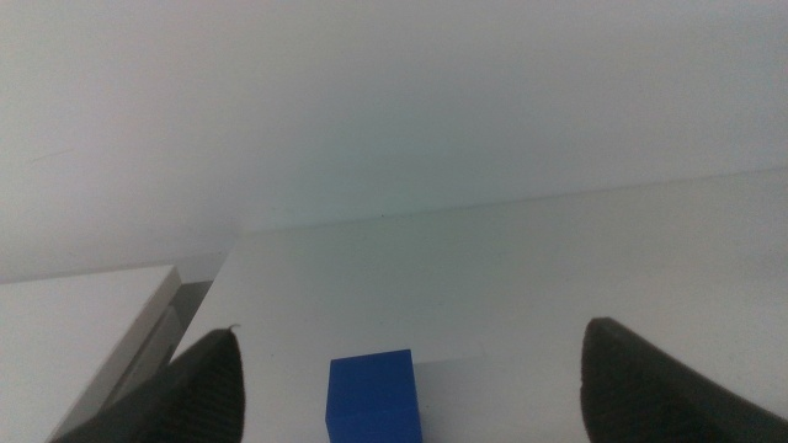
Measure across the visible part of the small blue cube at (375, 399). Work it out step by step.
Actual span: about 5.0 cm
Endpoints: (326, 406), (415, 395)
Apparent span = sqrt((415 - 326)^2 + (406 - 395)^2) = 90 px
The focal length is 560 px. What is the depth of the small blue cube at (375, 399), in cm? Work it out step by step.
Distance = focal length * actual span / apparent span = 560 * 5.0 / 90 = 31.1 cm
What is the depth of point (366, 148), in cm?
61.1
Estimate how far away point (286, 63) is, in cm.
56.9
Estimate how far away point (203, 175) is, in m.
0.626
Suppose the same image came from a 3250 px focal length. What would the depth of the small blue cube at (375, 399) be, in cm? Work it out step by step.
Distance = focal length * actual span / apparent span = 3250 * 5.0 / 90 = 180.6 cm
